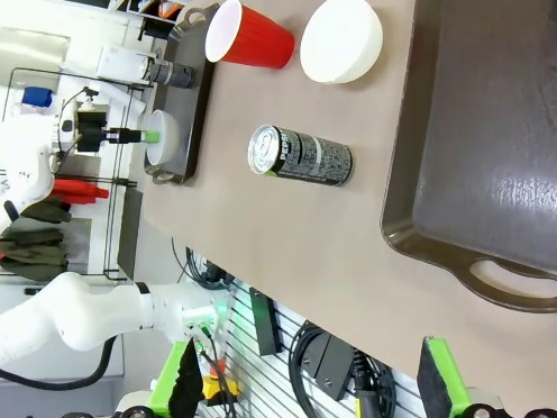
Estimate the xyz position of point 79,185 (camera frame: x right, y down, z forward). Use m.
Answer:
(-1.905, -0.239, 3.584)

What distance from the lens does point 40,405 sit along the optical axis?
3557 mm

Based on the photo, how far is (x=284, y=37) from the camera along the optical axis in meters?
0.569

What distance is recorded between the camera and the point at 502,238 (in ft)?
1.026

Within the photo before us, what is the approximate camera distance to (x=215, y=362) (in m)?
0.913

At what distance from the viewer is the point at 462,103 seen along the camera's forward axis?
0.353 meters

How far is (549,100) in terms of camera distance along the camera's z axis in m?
0.281

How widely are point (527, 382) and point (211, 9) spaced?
0.852 m

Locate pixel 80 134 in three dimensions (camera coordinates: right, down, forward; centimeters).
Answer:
(-40.0, -15.4, 74.9)

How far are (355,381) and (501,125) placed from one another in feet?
1.422

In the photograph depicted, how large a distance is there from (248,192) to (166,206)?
35.9 cm

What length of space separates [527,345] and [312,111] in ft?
1.262

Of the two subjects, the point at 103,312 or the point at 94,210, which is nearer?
the point at 103,312

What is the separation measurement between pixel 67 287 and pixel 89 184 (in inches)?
125.75

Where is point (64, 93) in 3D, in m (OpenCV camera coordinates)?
(-1.938, -1.056, 3.252)

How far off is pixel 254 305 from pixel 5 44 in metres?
3.537

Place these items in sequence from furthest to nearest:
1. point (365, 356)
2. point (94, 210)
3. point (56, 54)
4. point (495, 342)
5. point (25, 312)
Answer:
point (94, 210)
point (56, 54)
point (25, 312)
point (365, 356)
point (495, 342)

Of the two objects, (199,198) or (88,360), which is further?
(88,360)

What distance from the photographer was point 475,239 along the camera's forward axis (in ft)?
1.101

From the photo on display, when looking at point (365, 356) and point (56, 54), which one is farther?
point (56, 54)

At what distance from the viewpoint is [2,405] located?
329.9 cm

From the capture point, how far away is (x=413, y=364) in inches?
14.79

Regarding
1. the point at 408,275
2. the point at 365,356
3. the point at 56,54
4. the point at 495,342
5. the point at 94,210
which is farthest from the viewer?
the point at 94,210
